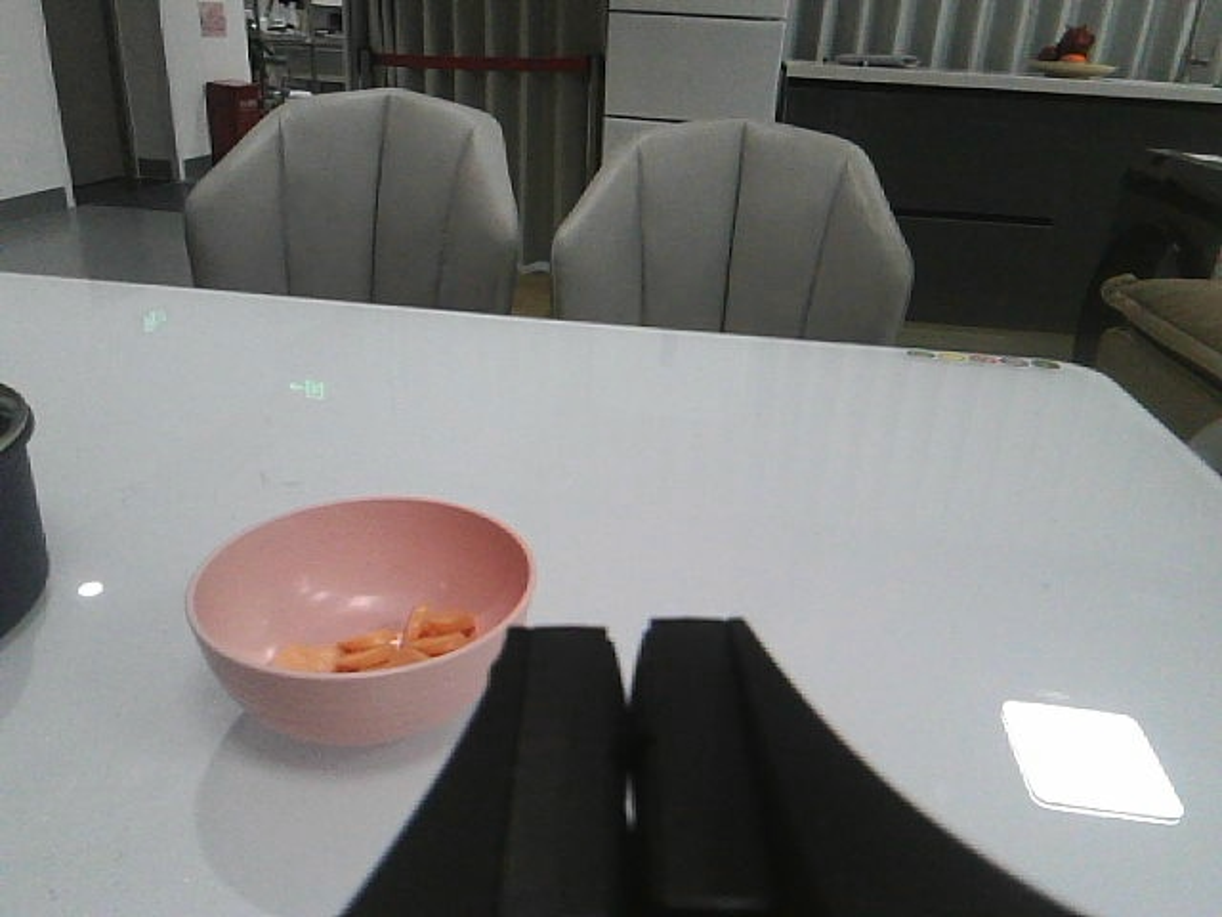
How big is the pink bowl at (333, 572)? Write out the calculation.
Real size ≈ 12.2 cm
Edges: (189, 621), (520, 621)
Apparent size = 520 - 189 = 331 px
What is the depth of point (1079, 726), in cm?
41.0
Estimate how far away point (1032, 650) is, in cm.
45.9
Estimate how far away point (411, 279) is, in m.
1.39
